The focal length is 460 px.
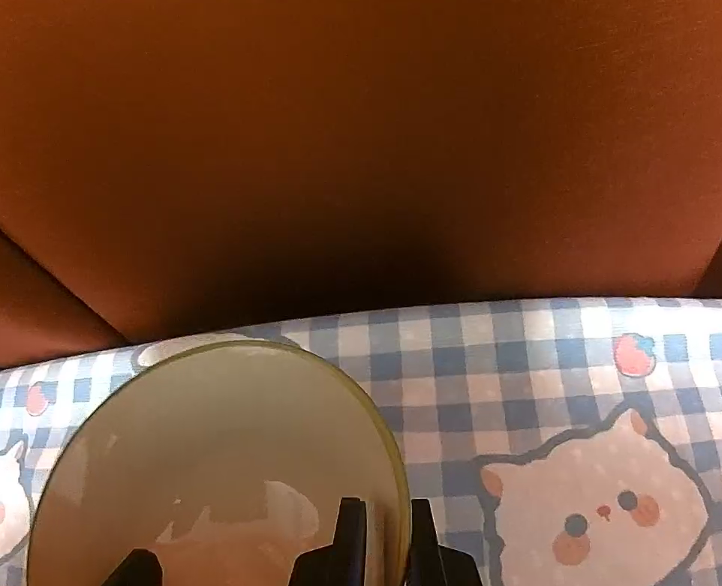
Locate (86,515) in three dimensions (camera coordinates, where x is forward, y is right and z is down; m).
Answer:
(0.115, -0.089, 0.065)

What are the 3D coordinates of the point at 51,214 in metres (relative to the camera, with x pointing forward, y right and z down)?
(0.166, -0.131, -0.041)

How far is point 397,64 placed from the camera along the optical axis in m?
0.132

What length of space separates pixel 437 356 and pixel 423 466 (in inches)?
2.08

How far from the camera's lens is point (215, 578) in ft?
0.405

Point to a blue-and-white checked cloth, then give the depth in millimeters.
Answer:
(648, 409), 176 millimeters

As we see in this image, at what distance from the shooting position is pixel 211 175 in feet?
0.538

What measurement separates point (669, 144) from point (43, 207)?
0.822ft

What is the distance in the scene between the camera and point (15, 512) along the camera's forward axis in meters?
0.187

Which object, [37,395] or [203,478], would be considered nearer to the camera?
[203,478]

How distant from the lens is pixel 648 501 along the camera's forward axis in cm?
14.9

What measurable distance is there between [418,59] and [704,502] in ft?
0.667

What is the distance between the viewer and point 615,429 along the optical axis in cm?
17.3

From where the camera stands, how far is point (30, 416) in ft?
0.745

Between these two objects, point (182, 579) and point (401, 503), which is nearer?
point (401, 503)

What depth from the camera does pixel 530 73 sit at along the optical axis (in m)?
0.131

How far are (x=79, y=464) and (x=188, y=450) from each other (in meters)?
0.037

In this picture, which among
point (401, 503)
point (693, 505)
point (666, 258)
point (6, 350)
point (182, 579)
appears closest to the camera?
point (401, 503)
